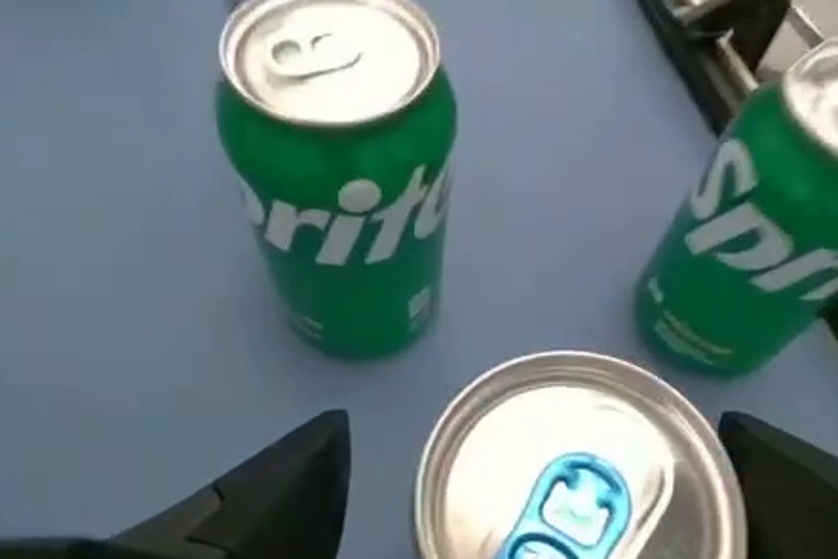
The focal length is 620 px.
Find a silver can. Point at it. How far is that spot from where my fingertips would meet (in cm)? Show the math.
Where the fingertips would meet: pixel (541, 443), depth ≈ 10.9 cm
Silver can: pixel (578, 512), depth ≈ 9.2 cm
Ahead = object depth - fingertip depth = 9.2 - 10.9 = -1.7 cm
Right of the fingertips ≈ 0.4 cm
Down from the fingertips ≈ 0.7 cm
Distance = √(ahead² + right² + down²) = √((-1.7)² + 0.4² + 0.7²) = 1.9 cm
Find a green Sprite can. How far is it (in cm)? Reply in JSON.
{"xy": [337, 115], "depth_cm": 14.1}
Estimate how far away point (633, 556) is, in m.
0.090
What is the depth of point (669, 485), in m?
0.094
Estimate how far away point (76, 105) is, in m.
0.293
